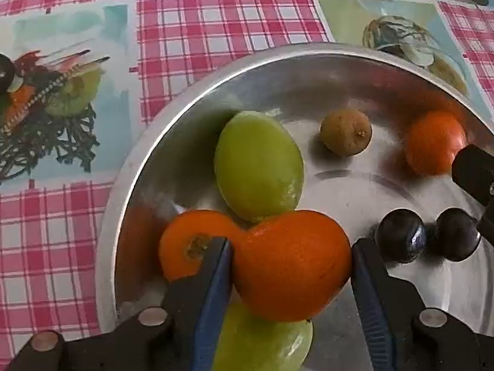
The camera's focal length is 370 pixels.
Find the true width of the small brown fruit at (347, 128). No need to be exact.

roughly 27 mm

How far away does the small brown fruit at (347, 128) sit from the point where this was shot? No need to be exact.

roughly 186 mm

